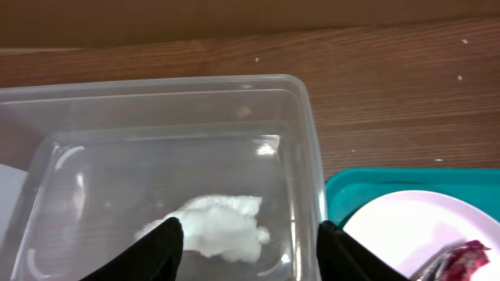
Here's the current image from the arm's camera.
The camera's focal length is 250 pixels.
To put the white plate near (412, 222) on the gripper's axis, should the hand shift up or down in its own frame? Down.
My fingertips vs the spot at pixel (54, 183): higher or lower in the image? Lower.
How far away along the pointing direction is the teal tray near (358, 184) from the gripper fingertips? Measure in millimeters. 159 mm.
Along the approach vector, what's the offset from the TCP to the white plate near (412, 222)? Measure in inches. 4.9 in.
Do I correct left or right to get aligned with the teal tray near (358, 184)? Right.
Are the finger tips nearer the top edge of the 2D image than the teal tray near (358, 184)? No.
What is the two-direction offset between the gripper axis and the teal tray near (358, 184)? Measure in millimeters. Right: 119 mm, down: 94 mm.
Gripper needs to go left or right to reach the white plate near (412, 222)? Right.
